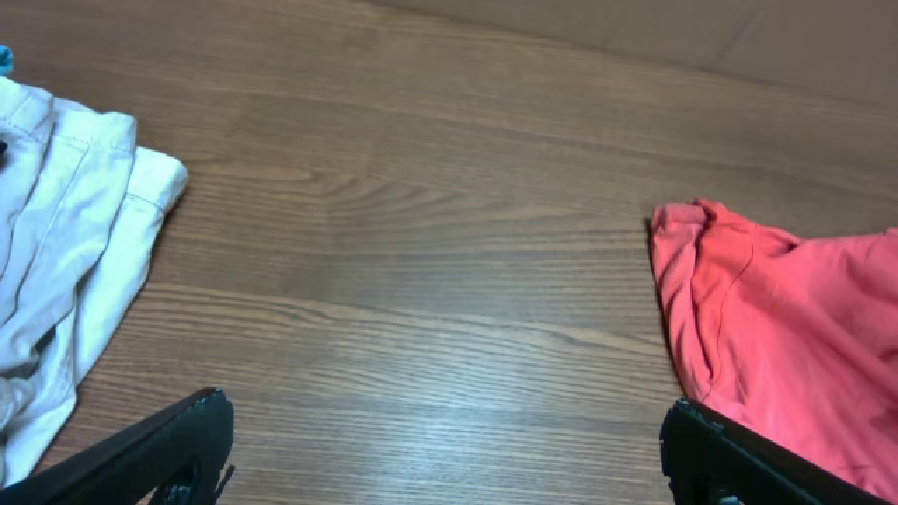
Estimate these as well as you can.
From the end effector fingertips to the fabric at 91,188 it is 0.332 m.
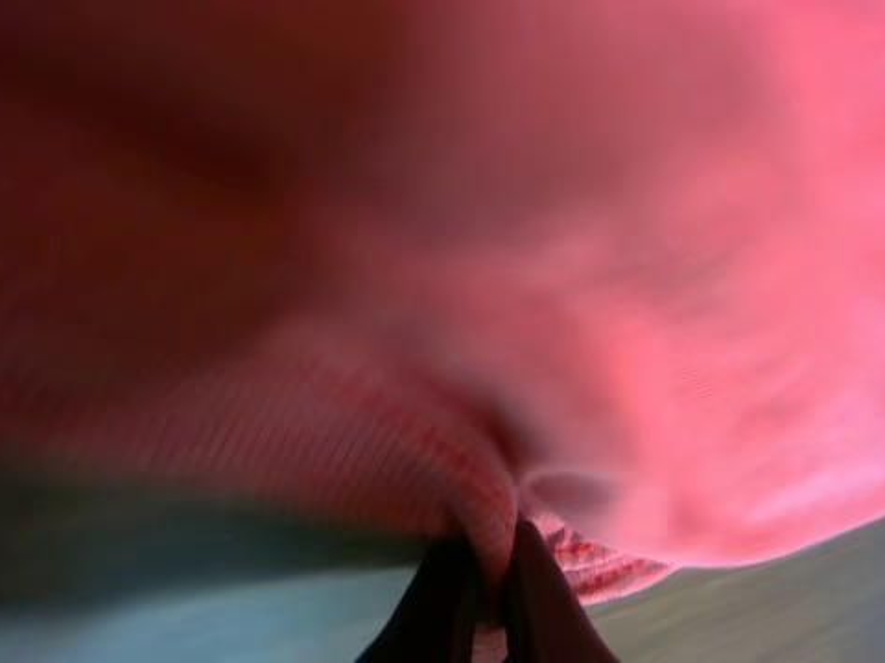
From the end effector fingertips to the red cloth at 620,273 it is 0.047 m.
